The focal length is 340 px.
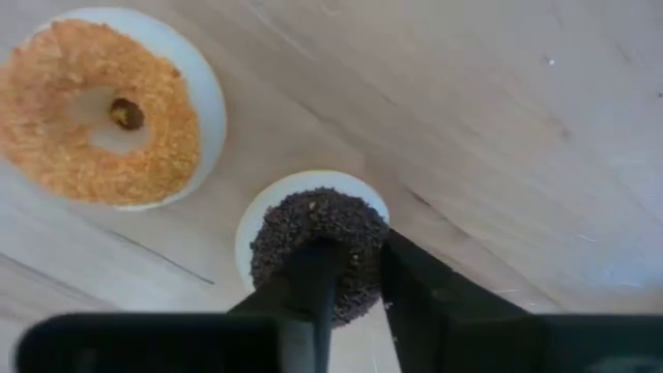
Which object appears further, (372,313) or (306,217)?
(372,313)

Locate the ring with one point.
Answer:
[356, 254]

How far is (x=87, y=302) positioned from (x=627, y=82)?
0.19 metres

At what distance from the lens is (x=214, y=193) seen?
106 mm

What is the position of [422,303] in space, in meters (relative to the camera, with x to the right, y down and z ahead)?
(0.020, 0.026, 0.074)

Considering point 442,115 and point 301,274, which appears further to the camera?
point 442,115

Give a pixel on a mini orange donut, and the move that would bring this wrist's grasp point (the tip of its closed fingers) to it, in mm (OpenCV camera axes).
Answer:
(104, 109), offset (-67, -37, -27)

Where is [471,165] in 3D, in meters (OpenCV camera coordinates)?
(0.047, -0.006, 0.112)

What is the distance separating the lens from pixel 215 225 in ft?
0.36

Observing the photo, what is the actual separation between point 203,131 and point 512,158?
0.320 feet

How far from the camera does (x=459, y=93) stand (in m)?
0.10

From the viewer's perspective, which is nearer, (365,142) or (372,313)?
(365,142)

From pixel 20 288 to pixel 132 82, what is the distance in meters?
0.09

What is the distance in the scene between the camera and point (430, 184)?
112 mm

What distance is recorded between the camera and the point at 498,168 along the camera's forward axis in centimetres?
11.3

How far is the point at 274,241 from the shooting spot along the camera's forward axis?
9.7 cm

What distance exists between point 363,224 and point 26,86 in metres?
0.09

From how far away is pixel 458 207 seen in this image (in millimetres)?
117

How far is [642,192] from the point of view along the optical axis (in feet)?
0.40

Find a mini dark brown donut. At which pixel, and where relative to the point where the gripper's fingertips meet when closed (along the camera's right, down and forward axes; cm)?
(318, 211), offset (-1.4, -1.1, -1.7)
